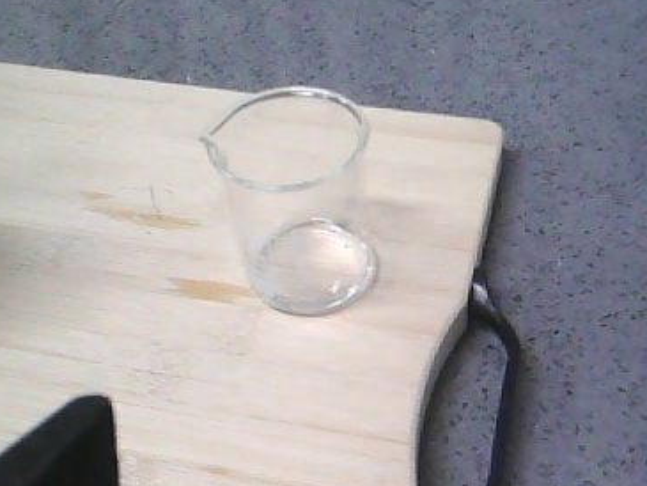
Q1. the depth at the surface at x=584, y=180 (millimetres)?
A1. Looks like 353 mm.

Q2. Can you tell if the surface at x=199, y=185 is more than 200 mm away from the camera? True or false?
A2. true

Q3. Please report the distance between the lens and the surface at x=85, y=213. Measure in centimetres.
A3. Approximately 34.2 cm.

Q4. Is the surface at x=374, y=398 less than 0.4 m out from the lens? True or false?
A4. true

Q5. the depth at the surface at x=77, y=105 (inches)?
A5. I'd estimate 15.5 in.

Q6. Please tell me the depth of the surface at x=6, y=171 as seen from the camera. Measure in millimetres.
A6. Estimated at 365 mm.

